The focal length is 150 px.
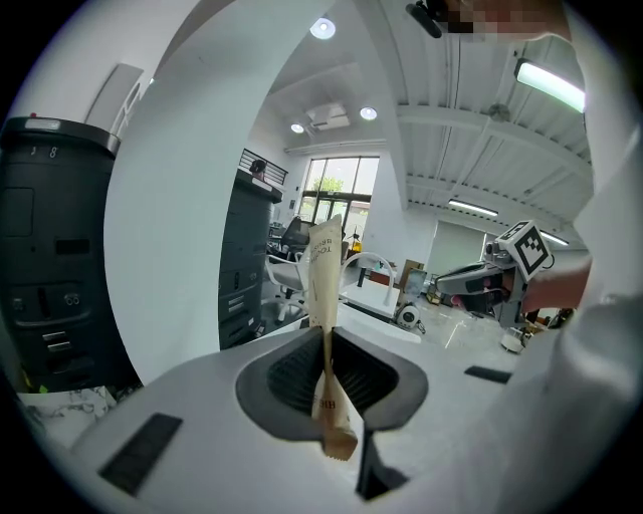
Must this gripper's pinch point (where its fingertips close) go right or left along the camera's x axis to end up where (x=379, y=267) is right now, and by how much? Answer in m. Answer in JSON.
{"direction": "right", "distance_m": 0.940}

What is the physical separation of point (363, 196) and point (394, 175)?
1.338 m

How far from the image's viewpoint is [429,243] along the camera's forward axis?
14.273ft

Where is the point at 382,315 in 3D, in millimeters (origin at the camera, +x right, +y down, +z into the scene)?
(366, 385, 880)

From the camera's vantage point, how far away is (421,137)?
5.369 ft

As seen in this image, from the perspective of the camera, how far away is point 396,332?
24.72 inches

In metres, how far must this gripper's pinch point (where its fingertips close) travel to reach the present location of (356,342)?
0.029

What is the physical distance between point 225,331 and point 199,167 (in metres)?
0.738

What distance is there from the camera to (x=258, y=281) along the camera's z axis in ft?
2.747

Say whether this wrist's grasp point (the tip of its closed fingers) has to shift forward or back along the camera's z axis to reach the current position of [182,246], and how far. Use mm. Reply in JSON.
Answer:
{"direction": "forward", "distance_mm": 94}

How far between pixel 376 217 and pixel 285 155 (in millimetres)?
4806

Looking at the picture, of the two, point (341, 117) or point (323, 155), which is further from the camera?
point (323, 155)

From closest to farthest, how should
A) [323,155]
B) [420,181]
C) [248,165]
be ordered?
[420,181]
[248,165]
[323,155]

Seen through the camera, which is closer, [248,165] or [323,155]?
[248,165]

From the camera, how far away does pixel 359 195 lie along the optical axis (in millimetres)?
5404

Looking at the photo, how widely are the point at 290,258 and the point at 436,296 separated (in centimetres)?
435.7

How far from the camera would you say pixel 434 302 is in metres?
3.741

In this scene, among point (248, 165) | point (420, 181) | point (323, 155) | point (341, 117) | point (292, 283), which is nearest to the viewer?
point (292, 283)

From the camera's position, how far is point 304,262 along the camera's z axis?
3.902 ft

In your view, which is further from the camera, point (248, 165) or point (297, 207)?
point (297, 207)

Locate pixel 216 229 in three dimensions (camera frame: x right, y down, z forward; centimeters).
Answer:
(-20.5, -4.8, 25.2)

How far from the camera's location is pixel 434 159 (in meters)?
2.031

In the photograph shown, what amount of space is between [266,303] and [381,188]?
5050 mm

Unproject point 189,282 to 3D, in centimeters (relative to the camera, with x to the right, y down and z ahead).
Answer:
(-25.1, 5.2, 22.6)

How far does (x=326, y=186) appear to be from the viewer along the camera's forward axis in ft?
19.610

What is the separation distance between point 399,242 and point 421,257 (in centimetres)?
89.2

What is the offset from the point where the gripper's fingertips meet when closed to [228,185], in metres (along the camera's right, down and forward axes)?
(-0.188, -0.185, 0.135)
